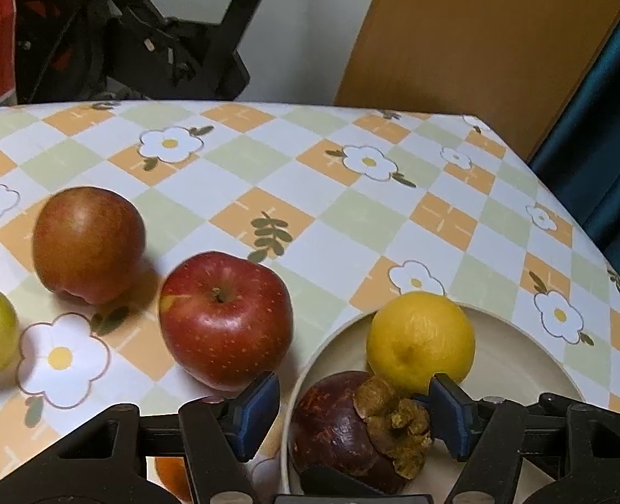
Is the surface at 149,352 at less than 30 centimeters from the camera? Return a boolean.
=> True
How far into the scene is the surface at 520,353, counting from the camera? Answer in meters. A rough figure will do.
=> 0.23
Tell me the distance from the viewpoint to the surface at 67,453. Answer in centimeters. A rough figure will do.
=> 7
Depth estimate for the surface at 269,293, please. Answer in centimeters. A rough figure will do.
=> 17
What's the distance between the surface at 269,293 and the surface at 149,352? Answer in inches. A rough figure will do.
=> 3
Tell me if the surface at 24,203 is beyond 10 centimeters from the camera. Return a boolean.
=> True
